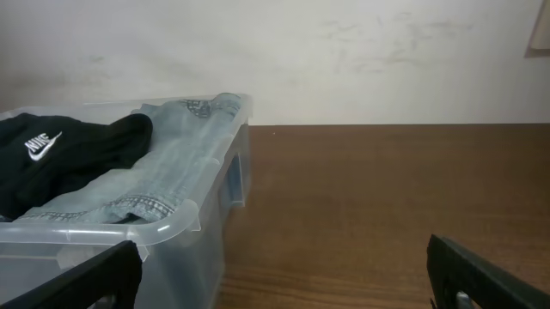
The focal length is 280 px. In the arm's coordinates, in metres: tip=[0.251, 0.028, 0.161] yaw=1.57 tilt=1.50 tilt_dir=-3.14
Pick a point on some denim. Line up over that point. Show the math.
Denim: at (173, 163)
Spot straight below the gripper: below the picture
Gap right in the picture ≈ -0.098 m
Gap up in the picture ≈ 0.159 m
Picture right, in the arm's axes = (cos(yaw), sin(yaw)) = (cos(1.57), sin(1.57)) = (0.001, 1.000)
Picture up, in the arm's axes = (-sin(yaw), cos(yaw)) = (-1.000, 0.001)
Move = gap right * picture right + gap up * picture up = -0.098 * (0.001, 1.000) + 0.159 * (-1.000, 0.001) = (-0.159, -0.098) m
Target = tip + move = (0.251, 0.028) + (-0.159, -0.098) = (0.092, -0.070) m
Distance to move = sqrt((-0.159)^2 + (-0.098)^2) = 0.187 m
Lined up already (within 0.02 m)? 0.187 >= 0.02, so no
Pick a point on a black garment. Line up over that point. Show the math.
Black garment: at (60, 154)
Spot straight below the gripper: below the picture
Gap right in the picture ≈ -0.221 m
Gap up in the picture ≈ 0.179 m
Picture right, in the arm's axes = (cos(yaw), sin(yaw)) = (cos(1.57), sin(1.57)) = (0.001, 1.000)
Picture up, in the arm's axes = (-sin(yaw), cos(yaw)) = (-1.000, 0.001)
Move = gap right * picture right + gap up * picture up = -0.221 * (0.001, 1.000) + 0.179 * (-1.000, 0.001) = (-0.179, -0.221) m
Target = tip + move = (0.251, 0.028) + (-0.179, -0.221) = (0.072, -0.193) m
Distance to move = sqrt((-0.179)^2 + (-0.221)^2) = 0.284 m
Lined up already (within 0.02 m)? 0.284 >= 0.02, so no
